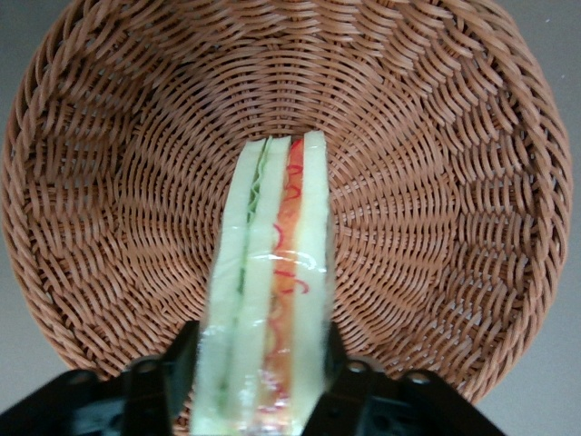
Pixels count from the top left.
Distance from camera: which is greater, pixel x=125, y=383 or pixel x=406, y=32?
pixel x=406, y=32
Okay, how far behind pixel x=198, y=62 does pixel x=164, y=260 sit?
roughly 3.3 cm
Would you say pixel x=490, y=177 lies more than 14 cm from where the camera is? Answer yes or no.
yes
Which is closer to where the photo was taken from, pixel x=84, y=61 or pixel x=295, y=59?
pixel x=84, y=61
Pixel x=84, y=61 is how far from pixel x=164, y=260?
roughly 12.3 cm
